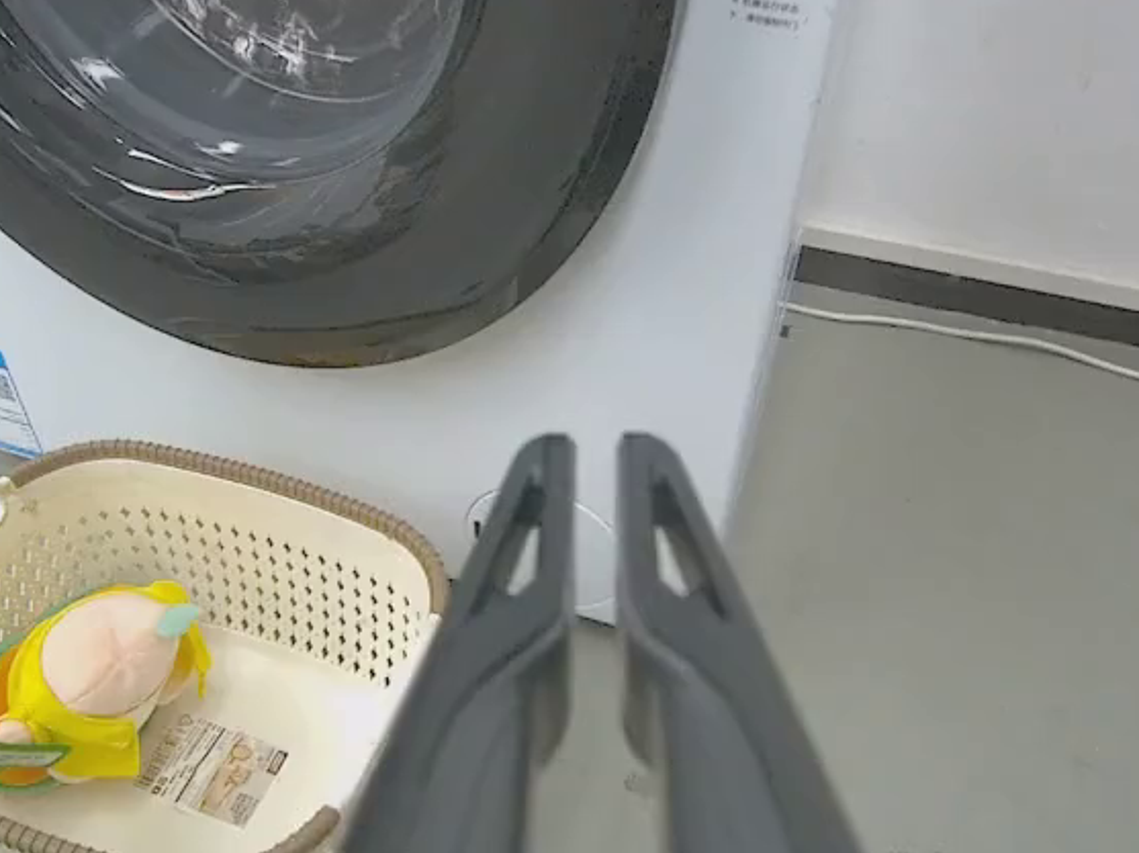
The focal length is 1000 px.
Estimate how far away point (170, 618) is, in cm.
54.5
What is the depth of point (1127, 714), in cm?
68.9
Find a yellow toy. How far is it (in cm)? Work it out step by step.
Location: (70, 688)
Endpoints: (73, 601), (88, 780)
Apparent span = √((88 - 73)² + (780 - 601)²) = 180 px
Actual span ≈ 9.9 cm
Distance from the camera = focal length · actual span / apparent span = 1000 · 9.9 / 180 = 55.0 cm
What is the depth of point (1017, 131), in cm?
92.3
